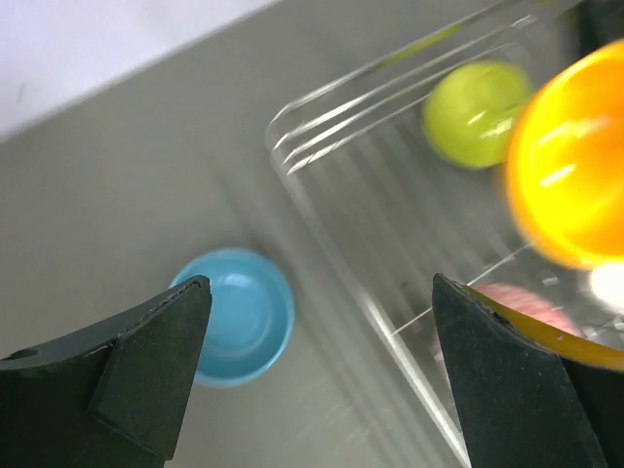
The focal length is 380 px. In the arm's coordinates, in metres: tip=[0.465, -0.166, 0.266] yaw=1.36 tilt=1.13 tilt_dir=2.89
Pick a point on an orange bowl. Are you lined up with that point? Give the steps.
Orange bowl: at (564, 170)
Where the gripper would land, going straight down: (305, 315)
Offset right in the image ≈ 0.146 m
Offset up in the image ≈ 0.073 m
Image right, in the arm's axes = (cos(yaw), sin(yaw)) = (cos(1.36), sin(1.36)) = (0.209, 0.978)
Image up, in the arm's axes = (-sin(yaw), cos(yaw)) = (-0.978, 0.209)
Move = offset right · image right + offset up · image up = 0.146 · (0.209, 0.978) + 0.073 · (-0.978, 0.209) = (-0.041, 0.158) m
Target = tip + move = (0.465, -0.166) + (-0.041, 0.158) = (0.424, -0.008) m
Length of the move = √((-0.041)² + 0.158²) = 0.163 m
Lined up (within 0.02 m)? 0.163 ≥ 0.02, so no
